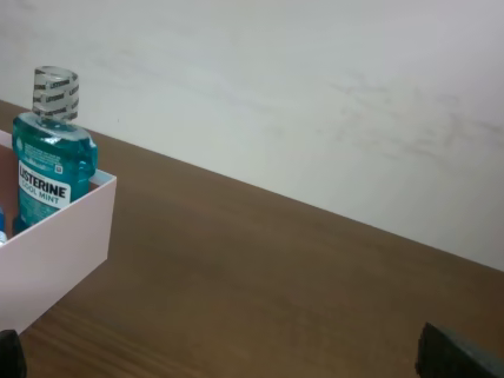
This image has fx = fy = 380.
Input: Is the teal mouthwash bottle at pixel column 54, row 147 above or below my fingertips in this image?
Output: Above
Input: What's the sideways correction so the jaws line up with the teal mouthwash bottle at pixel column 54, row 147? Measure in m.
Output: Left: 0.118 m
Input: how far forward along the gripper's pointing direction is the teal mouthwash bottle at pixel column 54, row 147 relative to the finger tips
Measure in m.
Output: Around 0.211 m
